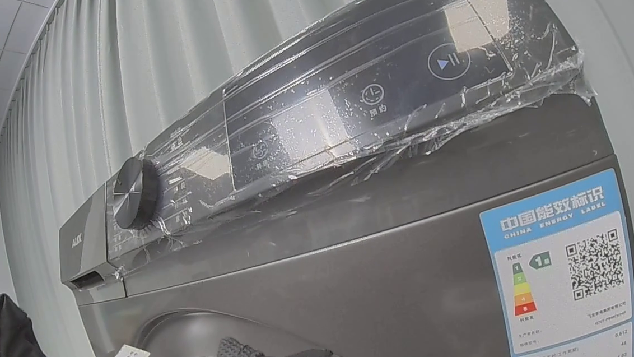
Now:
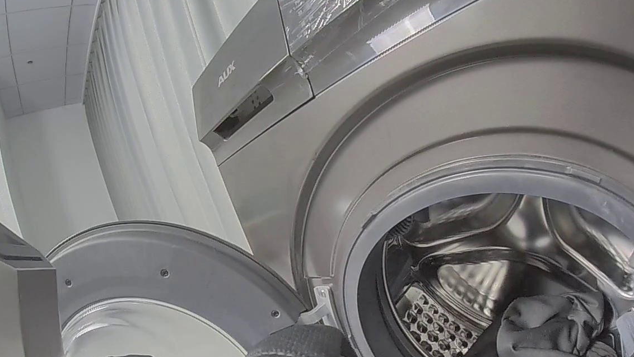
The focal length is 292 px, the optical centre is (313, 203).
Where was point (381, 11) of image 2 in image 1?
[159, 256]
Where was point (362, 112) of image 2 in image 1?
[158, 321]
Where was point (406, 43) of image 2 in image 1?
[174, 289]
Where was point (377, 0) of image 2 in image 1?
[154, 248]
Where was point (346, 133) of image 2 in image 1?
[152, 329]
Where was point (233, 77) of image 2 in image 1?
[80, 248]
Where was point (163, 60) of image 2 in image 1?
[74, 137]
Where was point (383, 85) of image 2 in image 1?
[165, 312]
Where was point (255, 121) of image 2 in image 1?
[95, 291]
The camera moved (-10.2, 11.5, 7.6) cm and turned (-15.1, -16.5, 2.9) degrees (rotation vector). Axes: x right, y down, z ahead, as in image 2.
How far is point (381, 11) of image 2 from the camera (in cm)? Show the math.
Same point in image 1: (159, 256)
Lens distortion: too large to triangulate
Depth ≈ 17.2 cm
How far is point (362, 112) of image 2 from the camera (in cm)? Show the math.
Same point in image 1: (158, 321)
Lens distortion: too large to triangulate
Depth ≈ 22.0 cm
